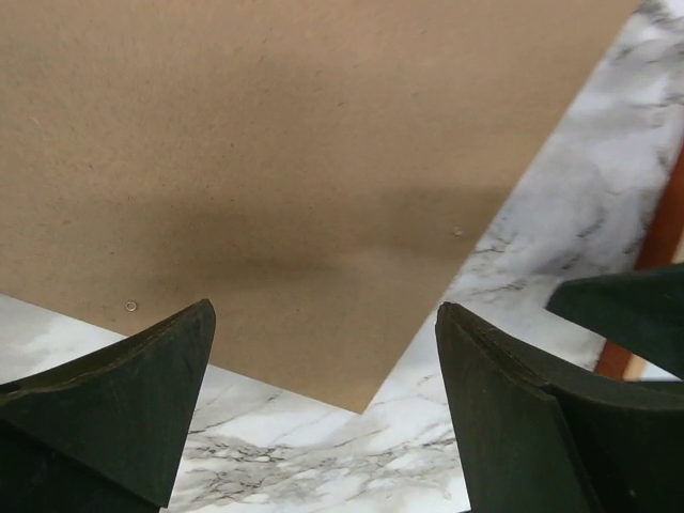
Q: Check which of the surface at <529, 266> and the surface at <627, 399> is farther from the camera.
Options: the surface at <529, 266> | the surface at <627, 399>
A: the surface at <529, 266>
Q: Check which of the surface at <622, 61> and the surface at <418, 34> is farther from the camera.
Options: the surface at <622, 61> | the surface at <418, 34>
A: the surface at <622, 61>
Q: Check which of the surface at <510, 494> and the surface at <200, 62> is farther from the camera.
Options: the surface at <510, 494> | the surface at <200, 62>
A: the surface at <200, 62>
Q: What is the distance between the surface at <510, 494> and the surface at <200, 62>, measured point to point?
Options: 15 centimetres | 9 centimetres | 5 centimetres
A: 15 centimetres
